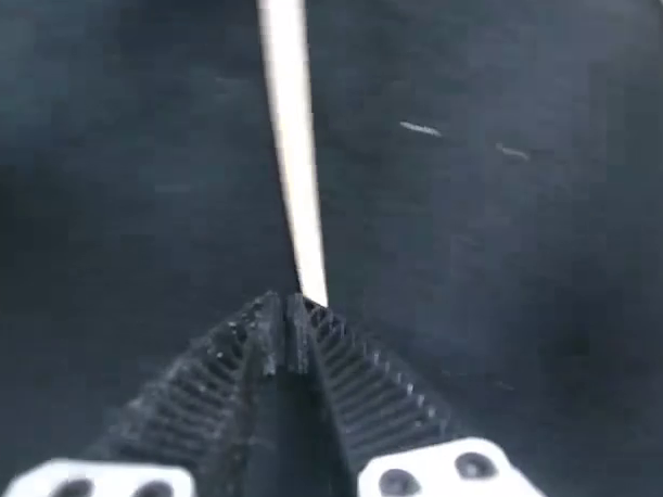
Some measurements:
Estimate how far from the lens the spot at pixel <290, 25> is.
A) 12 cm
B) 20 cm
A)
Depth estimate for the spot at pixel <630, 376>, please.
A) 13 cm
B) 7 cm
A)
Tell me if the spot at pixel <454, 242> is nearer to the camera than 7 cm.
A) No
B) Yes
A)
What is the distance between the spot at pixel <630, 376> and the spot at pixel <517, 38>, measured point to point?
A) 5 cm
B) 15 cm
C) 9 cm
D) 3 cm
C)
